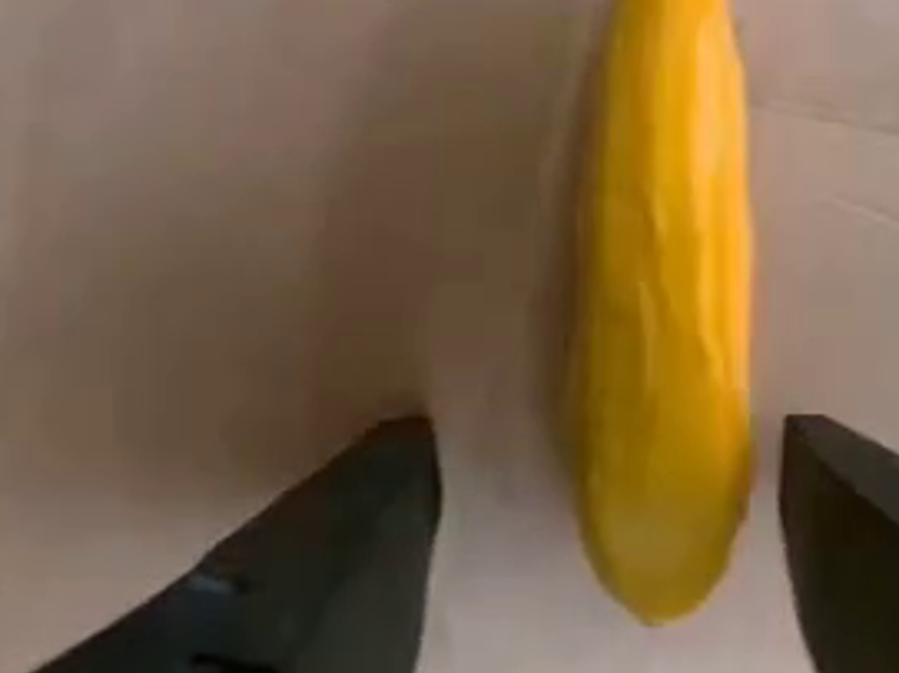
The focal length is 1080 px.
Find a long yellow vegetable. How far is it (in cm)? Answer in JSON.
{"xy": [658, 266], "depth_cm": 9.0}
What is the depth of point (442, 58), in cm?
9.6
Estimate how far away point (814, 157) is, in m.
0.101
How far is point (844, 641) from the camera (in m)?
0.089
